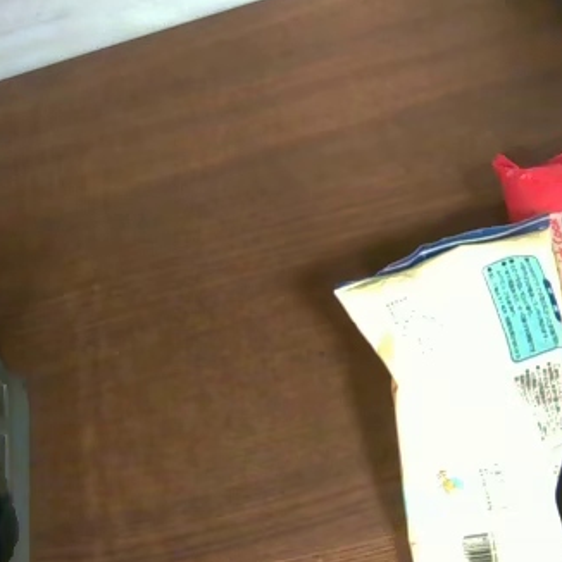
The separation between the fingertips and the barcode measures 260 millimeters.
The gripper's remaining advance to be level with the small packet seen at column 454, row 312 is 212 millimeters.
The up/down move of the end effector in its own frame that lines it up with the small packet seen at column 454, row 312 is 89 millimeters down.
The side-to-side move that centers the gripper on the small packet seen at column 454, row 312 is 98 millimeters to the right.
